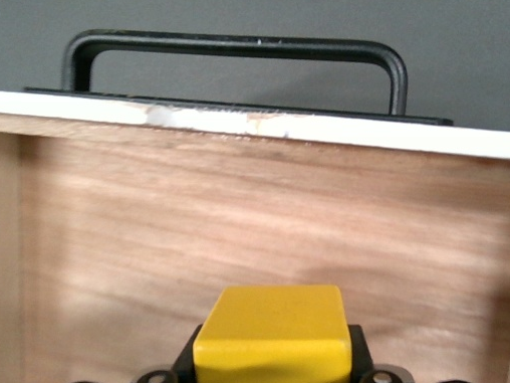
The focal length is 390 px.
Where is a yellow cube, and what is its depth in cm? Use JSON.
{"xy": [272, 347], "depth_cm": 12.1}
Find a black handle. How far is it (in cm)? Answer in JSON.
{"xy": [83, 49], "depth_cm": 18.6}
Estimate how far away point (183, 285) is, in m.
0.227
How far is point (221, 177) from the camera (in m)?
0.215
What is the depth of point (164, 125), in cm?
14.9
